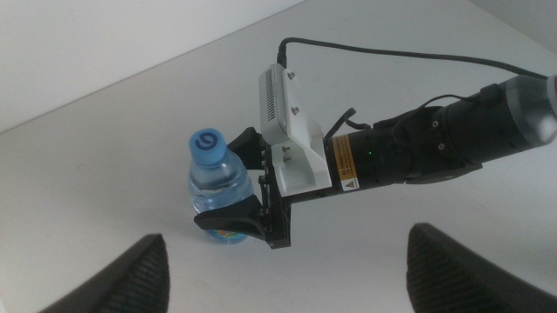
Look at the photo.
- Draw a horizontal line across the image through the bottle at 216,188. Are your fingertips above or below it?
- Below.
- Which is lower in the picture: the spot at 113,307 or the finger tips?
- The spot at 113,307.
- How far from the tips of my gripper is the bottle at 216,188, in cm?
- 25 cm.
